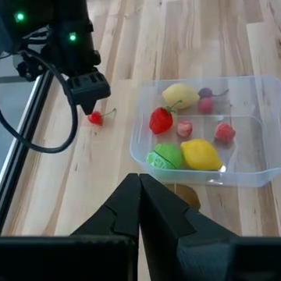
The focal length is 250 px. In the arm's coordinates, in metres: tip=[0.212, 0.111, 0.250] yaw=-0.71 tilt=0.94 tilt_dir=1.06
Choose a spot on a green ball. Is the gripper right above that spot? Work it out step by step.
Green ball: pixel (164, 157)
Spot straight below the gripper: (181, 262)
Error right in the picture ≈ -0.005 m
Error up in the picture ≈ 0.136 m
Picture right, in the arm's axes = (cos(yaw), sin(yaw)) = (cos(-0.71), sin(-0.71)) = (0.758, -0.652)
Picture up, in the arm's axes = (-sin(yaw), cos(yaw)) = (0.652, 0.758)
Move = error right × picture right + error up × picture up = -0.005 × (0.758, -0.652) + 0.136 × (0.652, 0.758) = (0.085, 0.106) m
New position = tip + move = (0.212, 0.111) + (0.085, 0.106) = (0.297, 0.217) m
Distance to move = √(0.085² + 0.106²) = 0.136 m
Lined up (within 0.02 m)? 0.136 ≥ 0.02, so no
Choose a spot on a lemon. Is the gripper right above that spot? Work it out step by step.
Lemon: pixel (201, 153)
Spot straight below the gripper: (181, 262)
Error right in the picture ≈ 0.047 m
Error up in the picture ≈ 0.135 m
Picture right, in the arm's axes = (cos(yaw), sin(yaw)) = (cos(-0.71), sin(-0.71)) = (0.758, -0.652)
Picture up, in the arm's axes = (-sin(yaw), cos(yaw)) = (0.652, 0.758)
Move = error right × picture right + error up × picture up = 0.047 × (0.758, -0.652) + 0.135 × (0.652, 0.758) = (0.124, 0.072) m
New position = tip + move = (0.212, 0.111) + (0.124, 0.072) = (0.336, 0.183) m
Distance to move = √(0.124² + 0.072²) = 0.143 m
Lined up (within 0.02 m)? 0.143 ≥ 0.02, so no
